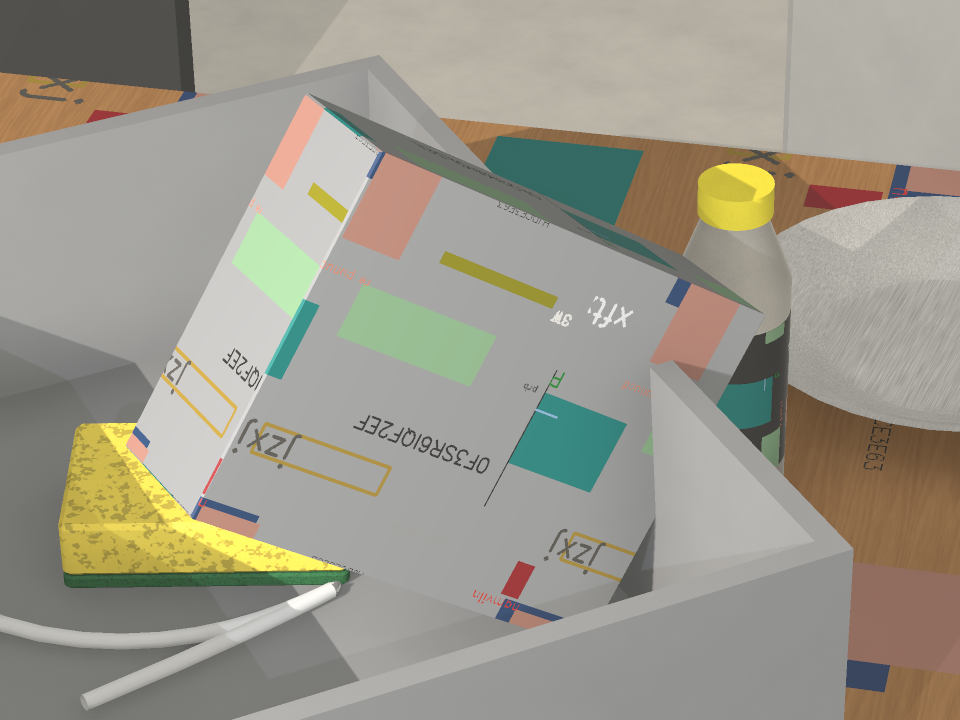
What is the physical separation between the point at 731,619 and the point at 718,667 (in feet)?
0.064

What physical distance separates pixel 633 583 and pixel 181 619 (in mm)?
177

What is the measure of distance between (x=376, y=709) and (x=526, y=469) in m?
0.171

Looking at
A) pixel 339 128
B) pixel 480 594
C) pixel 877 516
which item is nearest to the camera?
pixel 339 128

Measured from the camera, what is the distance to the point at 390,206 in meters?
1.128

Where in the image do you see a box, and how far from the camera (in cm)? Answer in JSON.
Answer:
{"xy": [432, 375], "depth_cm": 116.5}

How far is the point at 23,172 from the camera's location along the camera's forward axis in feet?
4.458

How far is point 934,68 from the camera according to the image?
8.698 feet

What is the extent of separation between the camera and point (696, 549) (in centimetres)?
121.3

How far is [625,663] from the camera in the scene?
1094mm

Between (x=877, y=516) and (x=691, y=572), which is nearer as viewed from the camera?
(x=691, y=572)

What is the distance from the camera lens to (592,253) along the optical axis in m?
1.177

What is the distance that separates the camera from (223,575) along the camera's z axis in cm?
129.2

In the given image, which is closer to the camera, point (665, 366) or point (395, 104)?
point (665, 366)

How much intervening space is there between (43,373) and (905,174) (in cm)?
43.0

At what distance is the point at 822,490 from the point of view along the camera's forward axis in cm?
134.9

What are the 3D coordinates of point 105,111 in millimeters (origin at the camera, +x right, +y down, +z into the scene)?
(-186, -123, 1628)

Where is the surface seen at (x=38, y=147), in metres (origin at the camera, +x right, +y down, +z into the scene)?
(-0.183, -0.088, 1.356)
